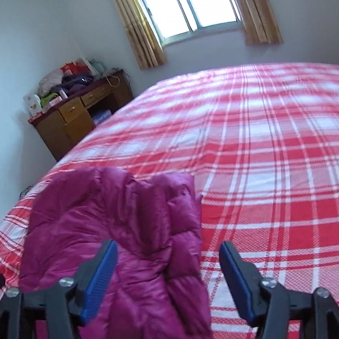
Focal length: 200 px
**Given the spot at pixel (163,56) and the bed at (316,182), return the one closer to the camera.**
the bed at (316,182)

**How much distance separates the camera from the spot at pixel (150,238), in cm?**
17.4 cm

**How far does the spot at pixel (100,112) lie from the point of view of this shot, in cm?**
213.5 cm

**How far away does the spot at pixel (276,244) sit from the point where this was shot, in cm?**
19.2 cm

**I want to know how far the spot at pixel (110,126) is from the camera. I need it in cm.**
79.0 cm

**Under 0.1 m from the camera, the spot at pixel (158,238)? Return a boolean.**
false

